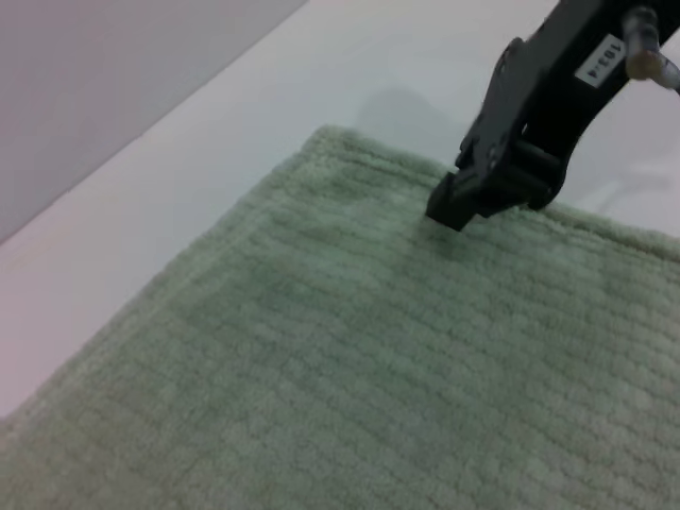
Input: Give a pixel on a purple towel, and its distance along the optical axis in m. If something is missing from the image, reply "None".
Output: None
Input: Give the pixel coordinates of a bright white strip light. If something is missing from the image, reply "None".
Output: None
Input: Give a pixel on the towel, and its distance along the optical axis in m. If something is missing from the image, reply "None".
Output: (351, 362), 0.27 m
